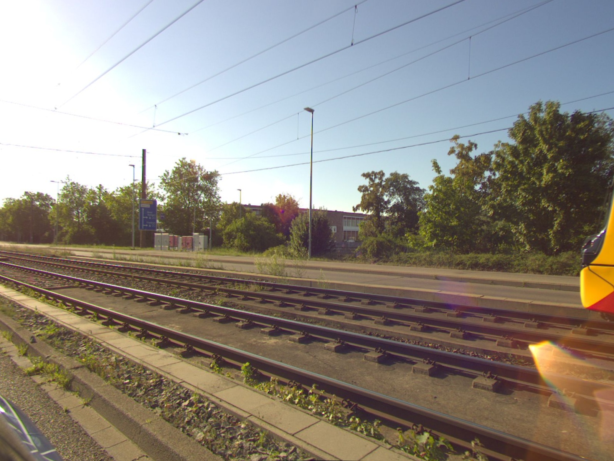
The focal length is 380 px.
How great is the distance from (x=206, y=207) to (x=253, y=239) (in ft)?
108

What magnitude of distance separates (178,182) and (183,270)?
164 ft

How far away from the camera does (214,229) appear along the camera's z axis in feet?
201

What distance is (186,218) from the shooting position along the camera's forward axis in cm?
5903

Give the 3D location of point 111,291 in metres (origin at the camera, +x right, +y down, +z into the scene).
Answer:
(-5.41, 1.62, 10.78)

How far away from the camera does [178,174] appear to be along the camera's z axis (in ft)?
193

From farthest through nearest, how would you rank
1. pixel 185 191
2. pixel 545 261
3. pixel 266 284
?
pixel 185 191
pixel 545 261
pixel 266 284

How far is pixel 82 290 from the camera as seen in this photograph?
468 inches

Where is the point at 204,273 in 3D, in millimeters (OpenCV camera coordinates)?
(-4179, 1708, 15761)

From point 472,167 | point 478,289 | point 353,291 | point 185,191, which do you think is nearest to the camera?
point 353,291

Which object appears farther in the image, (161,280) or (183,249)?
(183,249)

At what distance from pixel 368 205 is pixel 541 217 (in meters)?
28.3

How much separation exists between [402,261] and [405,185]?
1093 inches

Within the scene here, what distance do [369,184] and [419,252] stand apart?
87.6 feet

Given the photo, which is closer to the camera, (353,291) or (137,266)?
(353,291)

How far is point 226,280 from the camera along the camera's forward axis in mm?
13808

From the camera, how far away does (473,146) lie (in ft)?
90.4

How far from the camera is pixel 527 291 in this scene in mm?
11112

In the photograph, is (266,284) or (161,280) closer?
(266,284)

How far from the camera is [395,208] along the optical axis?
41.7m

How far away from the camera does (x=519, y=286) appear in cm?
1194

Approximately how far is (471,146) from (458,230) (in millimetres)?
13780

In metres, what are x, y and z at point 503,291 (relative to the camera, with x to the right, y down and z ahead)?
(5.78, 1.75, 11.05)
